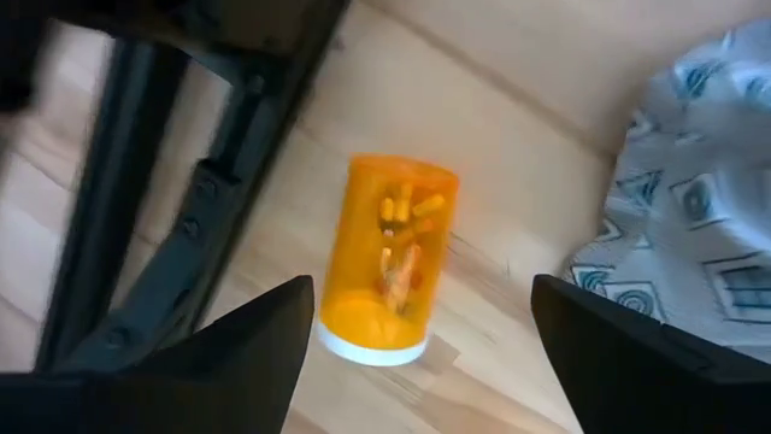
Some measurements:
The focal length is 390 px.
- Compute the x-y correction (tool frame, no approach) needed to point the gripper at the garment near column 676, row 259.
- Right by 2.9 inches, then up by 0.2 inches.
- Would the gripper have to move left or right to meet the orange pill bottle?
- Left.
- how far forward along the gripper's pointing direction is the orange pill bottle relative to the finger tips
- 0.8 inches.
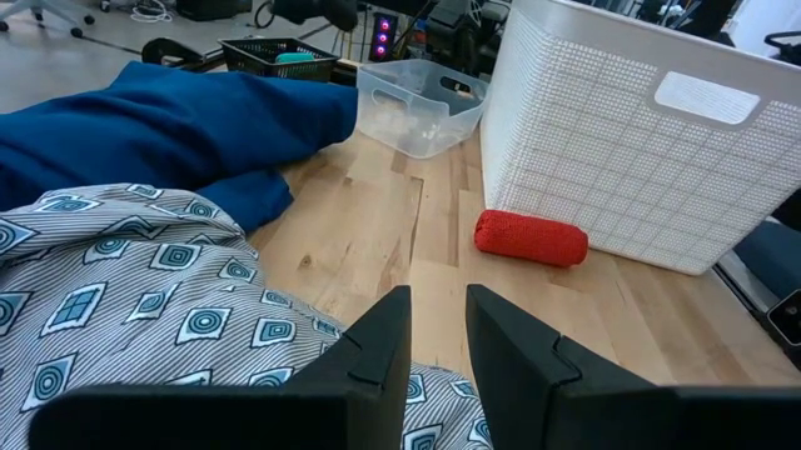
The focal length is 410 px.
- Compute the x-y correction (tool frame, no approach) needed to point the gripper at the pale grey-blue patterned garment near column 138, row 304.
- Left by 4.6 inches, then down by 1.1 inches.
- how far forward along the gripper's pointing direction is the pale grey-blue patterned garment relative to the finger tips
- 1.8 inches.
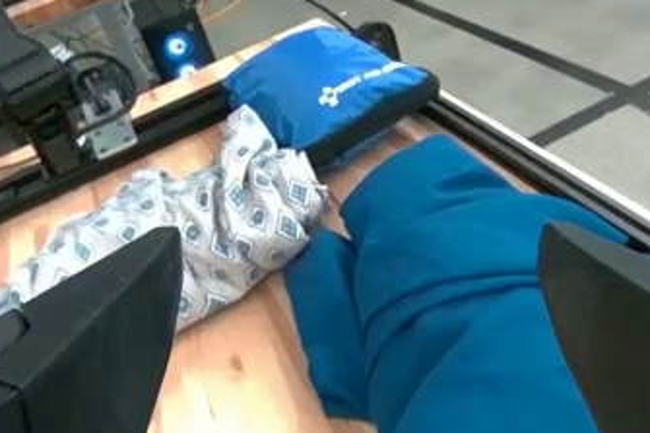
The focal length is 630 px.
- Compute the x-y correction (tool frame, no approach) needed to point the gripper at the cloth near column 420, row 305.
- Right by 1.9 inches, then down by 5.9 inches.
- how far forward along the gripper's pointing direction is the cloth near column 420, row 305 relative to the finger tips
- 8.3 inches.
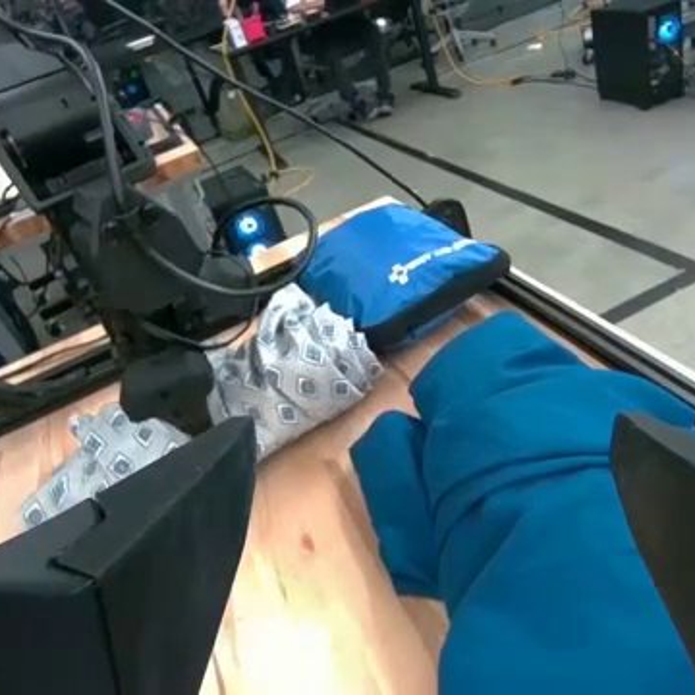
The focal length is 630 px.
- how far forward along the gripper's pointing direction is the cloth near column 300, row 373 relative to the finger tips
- 14.1 inches.
